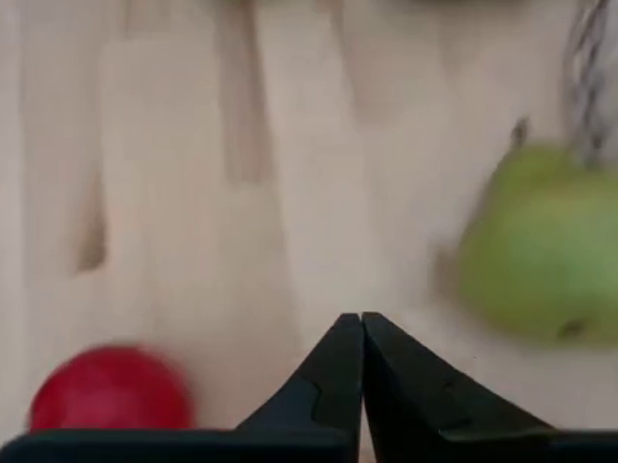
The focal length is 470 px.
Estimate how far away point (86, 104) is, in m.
0.260
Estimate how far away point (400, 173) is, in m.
0.235
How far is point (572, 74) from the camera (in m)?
0.234
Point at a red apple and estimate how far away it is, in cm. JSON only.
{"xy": [114, 390], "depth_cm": 18.3}
